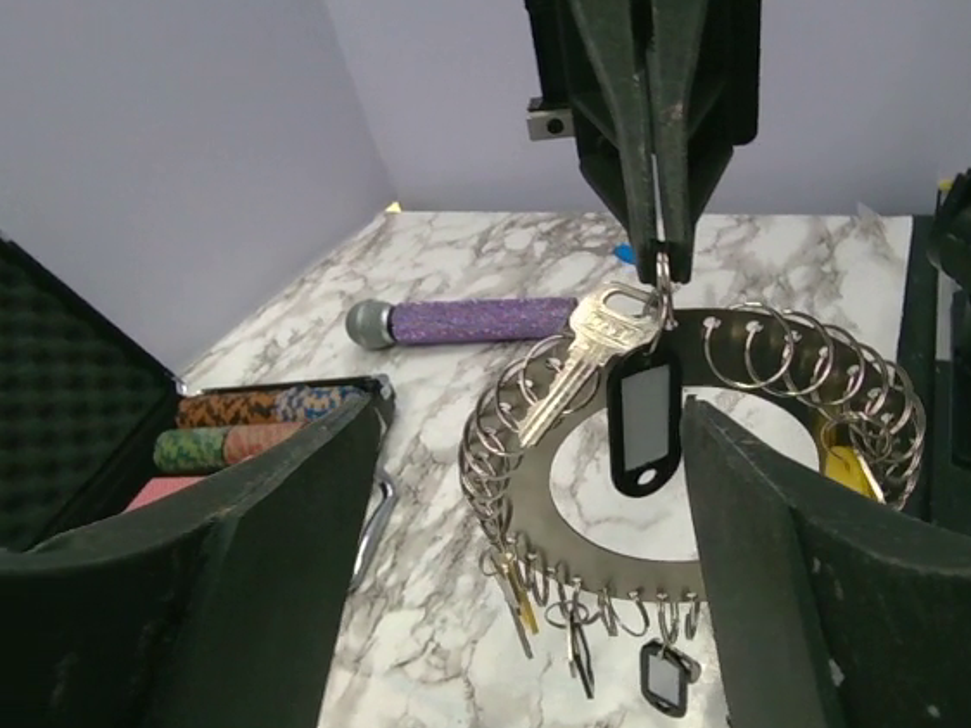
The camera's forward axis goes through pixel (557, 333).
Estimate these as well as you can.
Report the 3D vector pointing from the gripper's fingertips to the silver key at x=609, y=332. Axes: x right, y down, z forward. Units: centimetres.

2.0, -1.9, 2.9

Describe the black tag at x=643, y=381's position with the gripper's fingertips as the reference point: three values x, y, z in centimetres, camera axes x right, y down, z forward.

2.9, -0.6, 3.0

